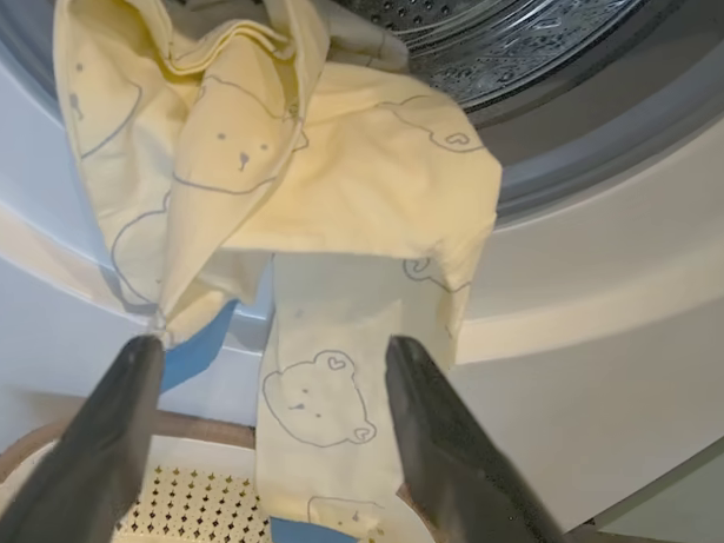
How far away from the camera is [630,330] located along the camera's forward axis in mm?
306

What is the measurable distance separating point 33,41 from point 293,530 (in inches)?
14.10

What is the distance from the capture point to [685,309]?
0.294m

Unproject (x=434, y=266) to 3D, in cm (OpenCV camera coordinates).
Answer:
(3.4, -0.2, 27.9)

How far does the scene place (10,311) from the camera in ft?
0.964

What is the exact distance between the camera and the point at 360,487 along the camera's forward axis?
1.264ft

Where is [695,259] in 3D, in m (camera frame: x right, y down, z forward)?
(0.153, -0.005, 0.286)

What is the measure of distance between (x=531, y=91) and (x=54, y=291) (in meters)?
0.266

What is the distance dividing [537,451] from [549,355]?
0.109m

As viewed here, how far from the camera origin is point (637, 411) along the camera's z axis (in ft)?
1.186

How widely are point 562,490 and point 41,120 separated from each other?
42.1 cm

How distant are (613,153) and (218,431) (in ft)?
0.914

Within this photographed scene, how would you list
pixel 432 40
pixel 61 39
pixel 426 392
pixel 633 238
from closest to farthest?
1. pixel 426 392
2. pixel 61 39
3. pixel 633 238
4. pixel 432 40

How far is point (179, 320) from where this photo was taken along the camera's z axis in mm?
222

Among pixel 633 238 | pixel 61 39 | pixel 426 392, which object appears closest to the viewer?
pixel 426 392

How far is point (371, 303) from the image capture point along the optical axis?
11.99 inches

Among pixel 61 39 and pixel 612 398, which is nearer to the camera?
pixel 61 39

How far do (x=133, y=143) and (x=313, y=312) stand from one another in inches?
5.06

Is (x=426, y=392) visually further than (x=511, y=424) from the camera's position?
No

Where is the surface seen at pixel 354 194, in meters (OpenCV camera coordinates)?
(-0.003, -0.032, 0.246)

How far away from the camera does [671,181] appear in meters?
0.265

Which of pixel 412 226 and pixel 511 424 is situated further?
pixel 511 424

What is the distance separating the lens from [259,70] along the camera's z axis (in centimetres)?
26.5
